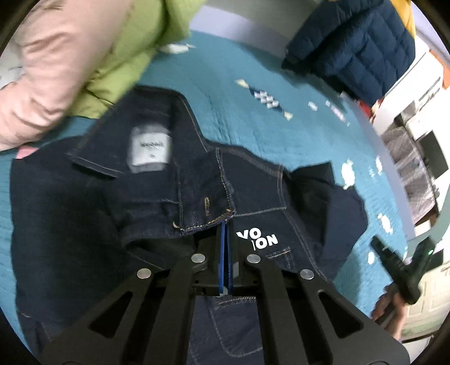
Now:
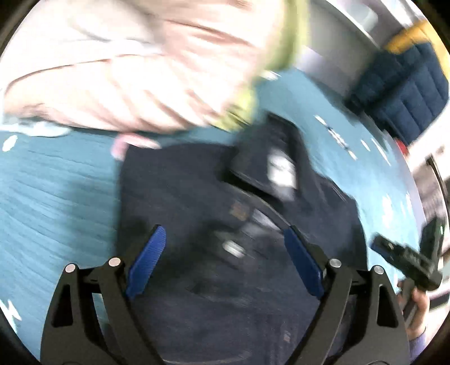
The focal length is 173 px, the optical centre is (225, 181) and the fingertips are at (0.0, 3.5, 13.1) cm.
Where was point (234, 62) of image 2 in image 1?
[55, 58]
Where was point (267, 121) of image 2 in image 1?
[136, 95]
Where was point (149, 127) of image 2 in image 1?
[22, 139]
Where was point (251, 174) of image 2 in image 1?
[89, 157]
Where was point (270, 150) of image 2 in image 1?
[134, 127]
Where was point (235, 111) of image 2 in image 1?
[106, 96]
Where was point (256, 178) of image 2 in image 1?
[97, 160]
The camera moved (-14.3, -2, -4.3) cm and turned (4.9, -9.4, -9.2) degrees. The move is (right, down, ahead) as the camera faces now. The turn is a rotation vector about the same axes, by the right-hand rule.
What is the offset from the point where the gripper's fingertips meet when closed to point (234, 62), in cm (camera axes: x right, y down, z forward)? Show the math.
Same point in image 1: (55, 58)
Lens distortion: too large to triangulate
Depth ≈ 14.8 cm
Right of the camera ≈ 1.0 cm
Down from the camera ≈ -12.3 cm
From the fingertips = (right, down, depth) − fingertips = (1.0, -12.3, 14.8) − (0.0, 3.5, 13.1) = (1.0, -15.8, 1.7) cm
Would the fingertips close on that exact spot? no
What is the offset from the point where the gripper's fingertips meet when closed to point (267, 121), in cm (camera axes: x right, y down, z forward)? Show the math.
Same point in image 1: (136, 95)
Lens distortion: too large to triangulate
Depth ≈ 26.7 cm
Right of the camera ≈ 7.0 cm
Down from the camera ≈ -9.9 cm
From the fingertips = (right, down, depth) − fingertips = (7.0, -9.9, 26.7) − (0.0, 3.5, 13.1) = (7.0, -13.4, 13.6) cm
Would the fingertips close on that exact spot? no
